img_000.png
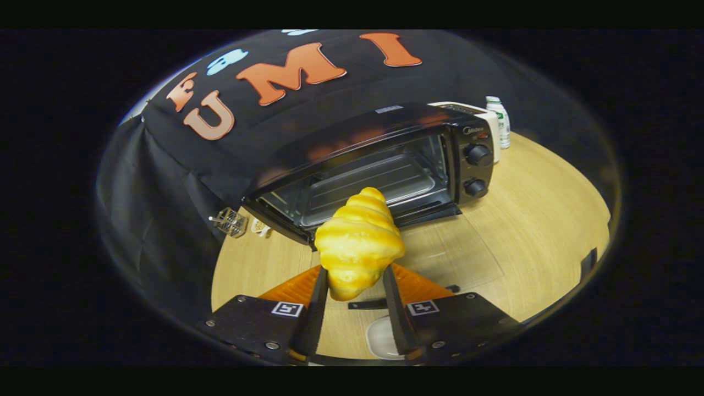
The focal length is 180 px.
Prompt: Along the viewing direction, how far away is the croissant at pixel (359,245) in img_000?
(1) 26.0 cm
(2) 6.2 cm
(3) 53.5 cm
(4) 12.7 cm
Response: (4)

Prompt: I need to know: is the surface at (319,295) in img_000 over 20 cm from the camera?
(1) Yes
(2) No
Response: (2)

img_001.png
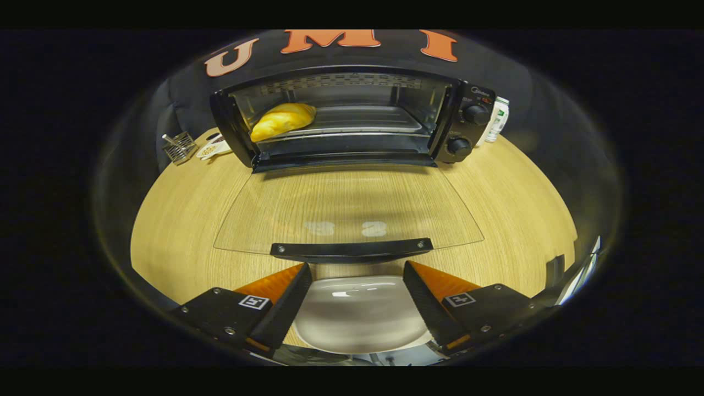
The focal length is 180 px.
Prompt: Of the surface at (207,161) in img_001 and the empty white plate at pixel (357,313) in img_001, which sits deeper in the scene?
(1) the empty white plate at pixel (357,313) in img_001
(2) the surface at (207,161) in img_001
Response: (2)

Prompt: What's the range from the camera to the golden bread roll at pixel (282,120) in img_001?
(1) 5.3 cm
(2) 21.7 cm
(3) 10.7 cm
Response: (2)

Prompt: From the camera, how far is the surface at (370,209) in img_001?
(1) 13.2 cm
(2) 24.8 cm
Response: (2)

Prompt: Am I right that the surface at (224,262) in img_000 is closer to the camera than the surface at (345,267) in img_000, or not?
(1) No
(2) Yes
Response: (1)

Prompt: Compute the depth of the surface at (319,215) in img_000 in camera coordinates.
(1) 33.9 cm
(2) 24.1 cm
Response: (1)

